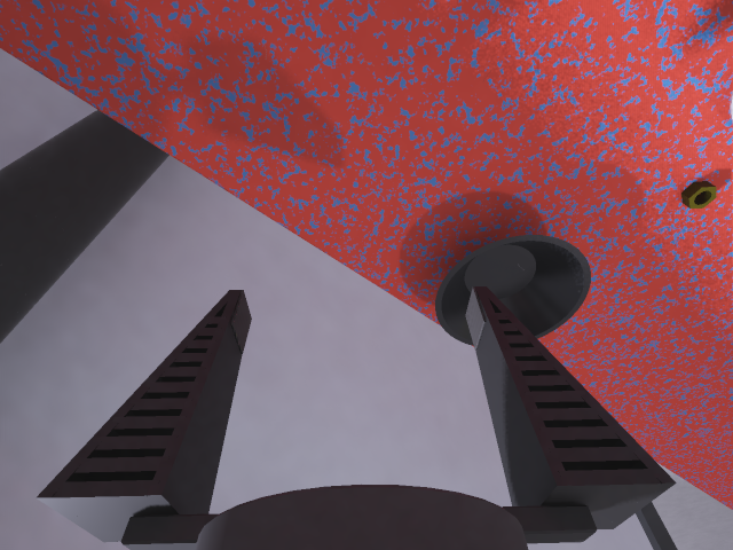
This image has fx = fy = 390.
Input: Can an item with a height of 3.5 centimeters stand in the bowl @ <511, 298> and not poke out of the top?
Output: Nope
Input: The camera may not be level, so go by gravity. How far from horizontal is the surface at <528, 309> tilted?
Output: 51 deg
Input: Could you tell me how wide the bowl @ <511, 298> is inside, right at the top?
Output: 8.0 centimeters
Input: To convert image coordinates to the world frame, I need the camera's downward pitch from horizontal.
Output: 50 deg
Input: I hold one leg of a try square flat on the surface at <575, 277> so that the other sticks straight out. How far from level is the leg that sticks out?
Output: 39 deg
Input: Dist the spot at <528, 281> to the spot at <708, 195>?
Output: 10.1 centimeters
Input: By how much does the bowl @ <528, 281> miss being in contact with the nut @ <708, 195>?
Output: 6.3 centimeters
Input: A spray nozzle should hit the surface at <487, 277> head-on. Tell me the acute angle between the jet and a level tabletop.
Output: 90 deg
